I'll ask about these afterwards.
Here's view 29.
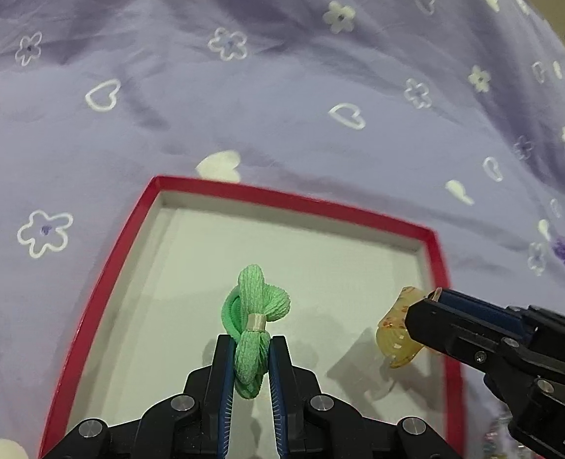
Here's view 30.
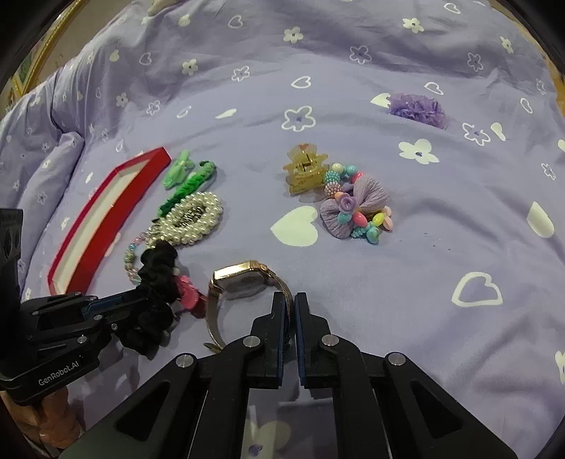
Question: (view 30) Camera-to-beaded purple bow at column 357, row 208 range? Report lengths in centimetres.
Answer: The depth is 14 centimetres.

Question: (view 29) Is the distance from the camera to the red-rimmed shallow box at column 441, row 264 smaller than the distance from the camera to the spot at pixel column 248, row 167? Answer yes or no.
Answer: Yes

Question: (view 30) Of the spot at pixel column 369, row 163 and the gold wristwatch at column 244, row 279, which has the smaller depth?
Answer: The closer one is the gold wristwatch at column 244, row 279.

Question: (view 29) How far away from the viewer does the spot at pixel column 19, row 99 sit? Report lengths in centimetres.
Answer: Somewhere near 21 centimetres.

